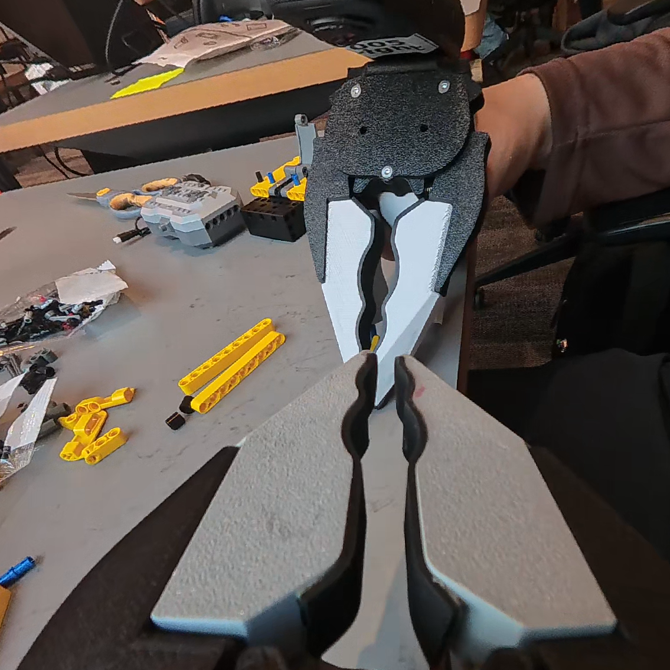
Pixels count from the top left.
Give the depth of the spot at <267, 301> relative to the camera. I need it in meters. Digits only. 0.362
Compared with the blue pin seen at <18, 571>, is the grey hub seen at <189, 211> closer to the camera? no
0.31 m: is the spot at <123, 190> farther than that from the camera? yes
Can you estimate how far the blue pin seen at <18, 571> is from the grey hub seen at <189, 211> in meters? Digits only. 0.312
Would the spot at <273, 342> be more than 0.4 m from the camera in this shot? no
